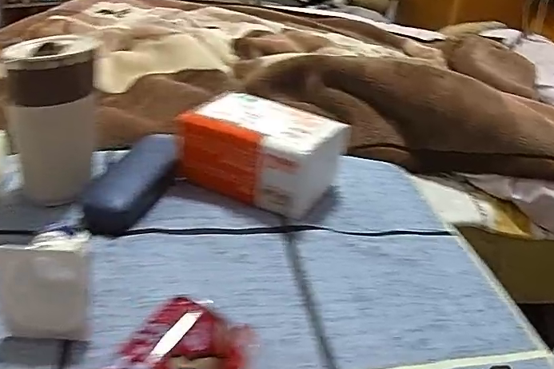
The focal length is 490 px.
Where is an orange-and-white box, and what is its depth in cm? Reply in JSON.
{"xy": [252, 149], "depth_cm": 39.6}
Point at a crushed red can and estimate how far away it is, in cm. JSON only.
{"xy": [185, 333], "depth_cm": 22.7}
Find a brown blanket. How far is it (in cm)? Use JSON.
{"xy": [452, 106], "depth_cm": 75.4}
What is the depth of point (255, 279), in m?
0.34
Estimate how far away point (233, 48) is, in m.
1.02
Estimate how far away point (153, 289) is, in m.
0.32
